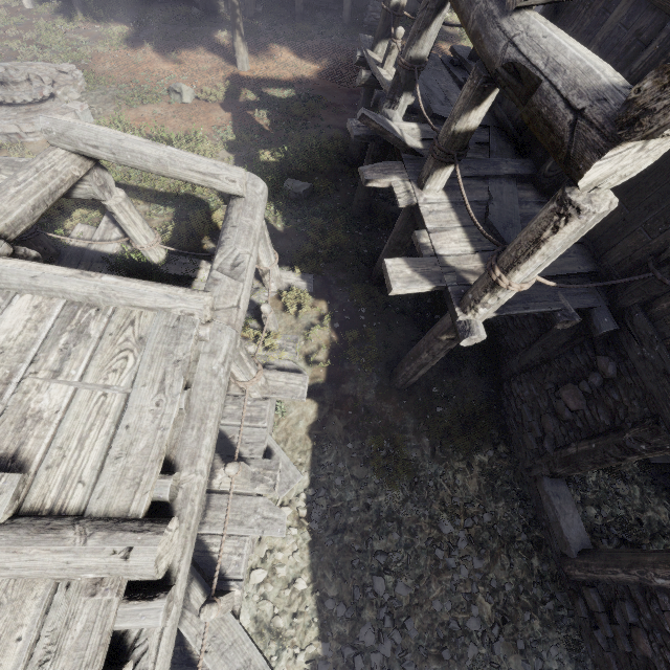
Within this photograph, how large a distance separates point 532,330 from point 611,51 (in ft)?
13.3

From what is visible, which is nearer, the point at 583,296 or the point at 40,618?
the point at 40,618

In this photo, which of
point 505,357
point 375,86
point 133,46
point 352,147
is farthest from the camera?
point 133,46

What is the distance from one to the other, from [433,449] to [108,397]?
5.78m

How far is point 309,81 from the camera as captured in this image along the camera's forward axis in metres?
12.8

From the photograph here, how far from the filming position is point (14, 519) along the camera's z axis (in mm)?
2344

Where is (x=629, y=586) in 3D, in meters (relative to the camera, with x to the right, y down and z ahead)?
(3.96, 3.38, 4.50)

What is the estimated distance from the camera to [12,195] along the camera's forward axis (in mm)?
3717

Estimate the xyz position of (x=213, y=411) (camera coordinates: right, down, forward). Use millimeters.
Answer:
(-1283, 810, 3525)

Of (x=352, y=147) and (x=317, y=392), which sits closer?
(x=317, y=392)

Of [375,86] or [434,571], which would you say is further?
[375,86]

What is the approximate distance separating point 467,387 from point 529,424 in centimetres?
125

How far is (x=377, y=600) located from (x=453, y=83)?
10629 millimetres

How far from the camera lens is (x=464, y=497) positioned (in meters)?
6.56

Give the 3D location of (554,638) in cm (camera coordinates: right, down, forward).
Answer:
(379, 524, 579)

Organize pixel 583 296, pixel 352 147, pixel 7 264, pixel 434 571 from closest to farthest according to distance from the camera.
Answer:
pixel 7 264
pixel 583 296
pixel 434 571
pixel 352 147

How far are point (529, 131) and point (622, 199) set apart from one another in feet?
7.95

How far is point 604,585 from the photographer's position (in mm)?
4848

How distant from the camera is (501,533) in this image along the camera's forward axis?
6.38 meters

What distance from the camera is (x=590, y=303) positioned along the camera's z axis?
4543 millimetres

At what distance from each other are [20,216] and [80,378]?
7.32ft

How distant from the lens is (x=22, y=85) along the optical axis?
9852mm

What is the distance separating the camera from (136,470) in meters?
2.73
